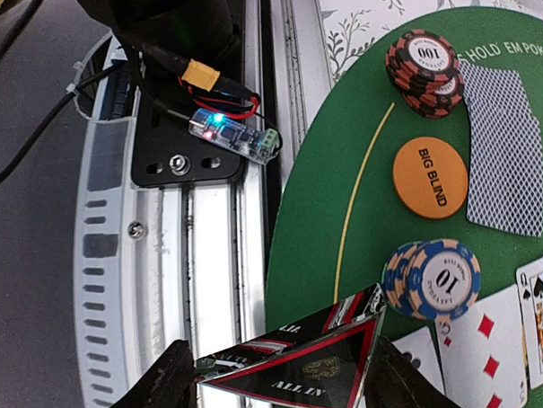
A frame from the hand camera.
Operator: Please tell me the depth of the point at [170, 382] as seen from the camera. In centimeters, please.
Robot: That's 7.3cm.
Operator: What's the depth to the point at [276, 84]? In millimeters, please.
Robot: I'd estimate 202mm.
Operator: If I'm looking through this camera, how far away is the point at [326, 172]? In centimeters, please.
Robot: The depth is 16.6cm.
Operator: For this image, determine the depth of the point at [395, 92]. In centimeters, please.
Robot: About 17.2cm.
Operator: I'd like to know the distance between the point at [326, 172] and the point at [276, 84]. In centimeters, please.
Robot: Looks like 7.9cm.
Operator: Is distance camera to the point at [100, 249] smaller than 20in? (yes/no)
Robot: Yes.
